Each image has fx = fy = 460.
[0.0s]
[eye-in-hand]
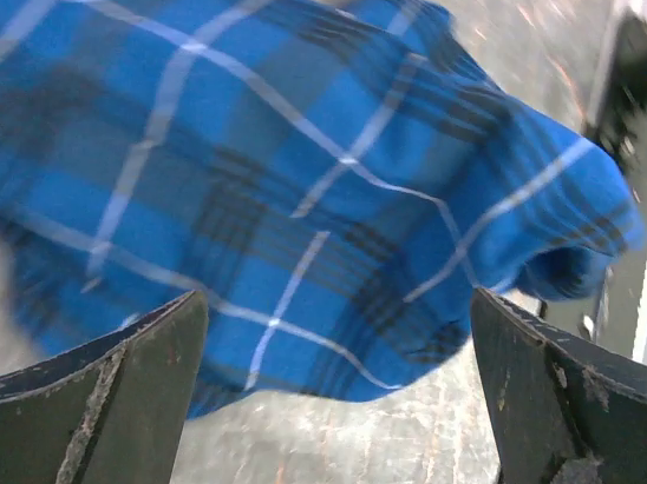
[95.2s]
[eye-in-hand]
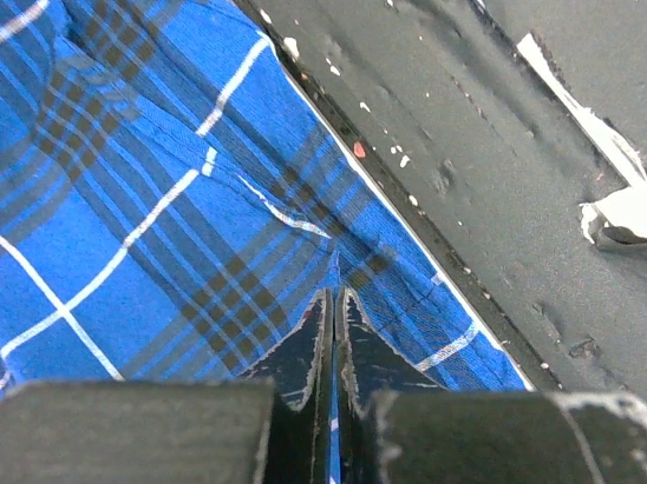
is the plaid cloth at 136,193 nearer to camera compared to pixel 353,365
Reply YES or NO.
NO.
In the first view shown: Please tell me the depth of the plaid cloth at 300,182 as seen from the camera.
285 millimeters.
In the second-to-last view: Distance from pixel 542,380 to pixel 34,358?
310 millimeters.
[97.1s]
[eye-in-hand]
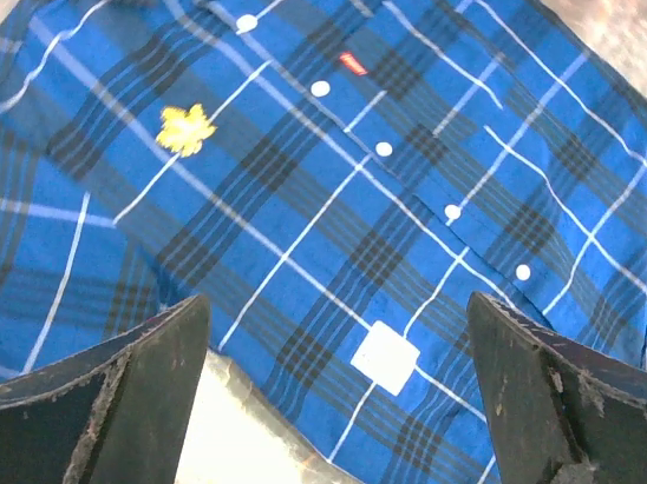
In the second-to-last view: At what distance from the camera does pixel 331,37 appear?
169 millimeters.
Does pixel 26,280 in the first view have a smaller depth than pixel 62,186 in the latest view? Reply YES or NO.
YES.
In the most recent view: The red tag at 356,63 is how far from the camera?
422 millimeters.
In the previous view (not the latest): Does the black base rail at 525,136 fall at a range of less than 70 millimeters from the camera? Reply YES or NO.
NO.
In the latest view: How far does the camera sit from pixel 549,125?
454 millimeters.
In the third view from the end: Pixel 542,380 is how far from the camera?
93 millimeters.
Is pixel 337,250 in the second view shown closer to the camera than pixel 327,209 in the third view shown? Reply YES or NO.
YES.
